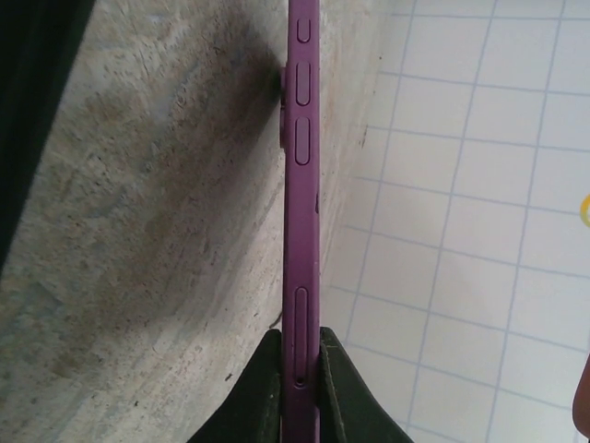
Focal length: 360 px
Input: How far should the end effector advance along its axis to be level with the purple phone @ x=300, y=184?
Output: Roughly 0.7 centimeters
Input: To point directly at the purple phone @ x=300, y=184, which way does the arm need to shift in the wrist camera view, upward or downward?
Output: Up
